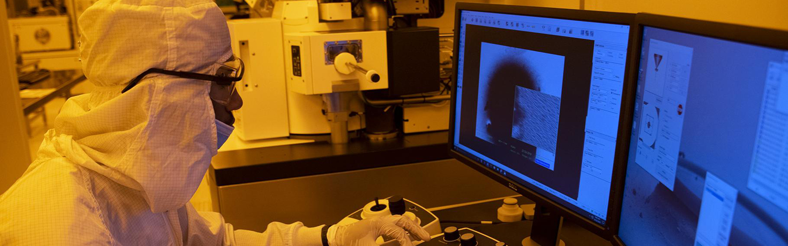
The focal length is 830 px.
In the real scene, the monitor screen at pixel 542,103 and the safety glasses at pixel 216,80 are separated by 18 inches, point to point.
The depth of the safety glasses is 46 inches.
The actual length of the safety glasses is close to 7 inches.
